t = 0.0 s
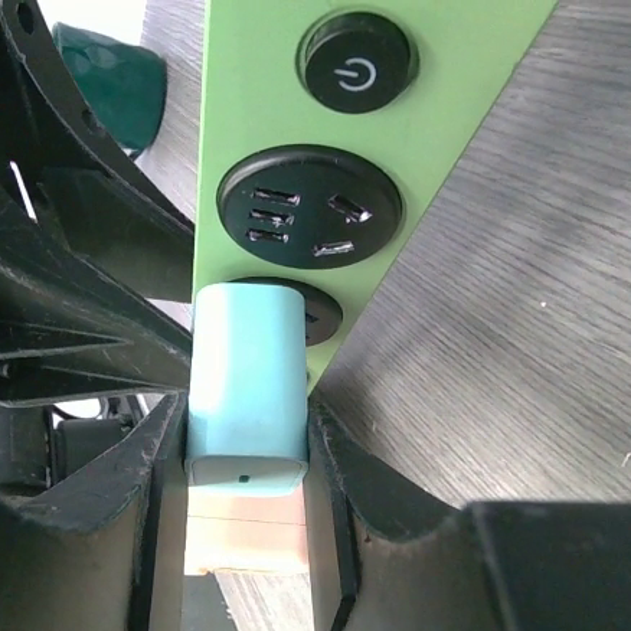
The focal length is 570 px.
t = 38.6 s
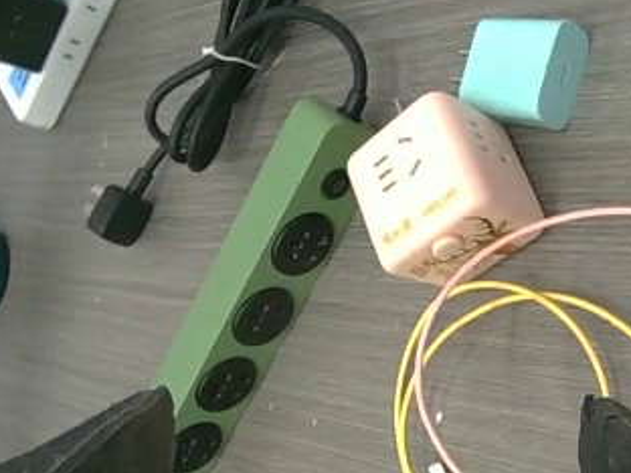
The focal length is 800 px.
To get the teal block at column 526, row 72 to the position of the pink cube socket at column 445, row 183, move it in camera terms 3.4 centimeters left, 4.8 centimeters down and 1.7 centimeters back.
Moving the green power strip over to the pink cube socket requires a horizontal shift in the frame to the right.
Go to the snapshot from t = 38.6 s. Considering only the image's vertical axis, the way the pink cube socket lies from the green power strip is up.
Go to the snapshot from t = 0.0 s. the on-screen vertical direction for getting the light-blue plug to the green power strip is up
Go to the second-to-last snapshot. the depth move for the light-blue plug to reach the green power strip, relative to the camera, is closer
